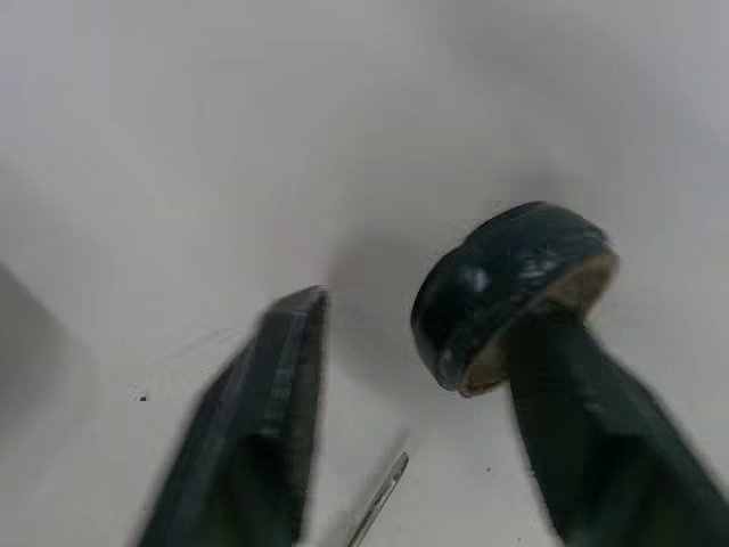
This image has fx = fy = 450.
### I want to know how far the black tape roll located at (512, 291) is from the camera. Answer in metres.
About 0.076 metres.

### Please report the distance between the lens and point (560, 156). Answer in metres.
0.107 metres or so.

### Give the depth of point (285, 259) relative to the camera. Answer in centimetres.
It's 10.5 centimetres away.

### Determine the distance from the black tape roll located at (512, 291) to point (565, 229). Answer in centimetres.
Estimated: 1.8 centimetres.

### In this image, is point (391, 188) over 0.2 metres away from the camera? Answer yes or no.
no

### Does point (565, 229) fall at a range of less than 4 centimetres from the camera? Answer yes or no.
no

